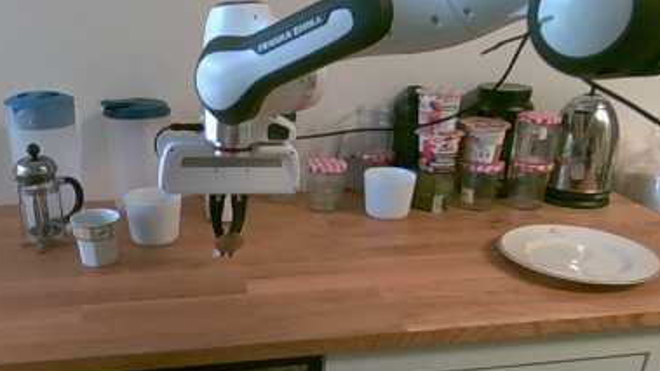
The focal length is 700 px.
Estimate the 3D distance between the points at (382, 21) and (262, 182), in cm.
34.8
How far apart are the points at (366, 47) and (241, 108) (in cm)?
15.9
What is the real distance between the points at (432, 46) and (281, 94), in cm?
18.7
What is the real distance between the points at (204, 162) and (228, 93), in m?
0.194
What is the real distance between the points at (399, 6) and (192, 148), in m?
0.366
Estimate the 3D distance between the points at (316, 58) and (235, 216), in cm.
33.6
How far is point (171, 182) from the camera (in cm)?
97.2
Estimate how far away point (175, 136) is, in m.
0.961
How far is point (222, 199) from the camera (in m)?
1.002
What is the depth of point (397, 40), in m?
0.699
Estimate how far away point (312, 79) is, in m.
0.854
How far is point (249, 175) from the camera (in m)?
0.986
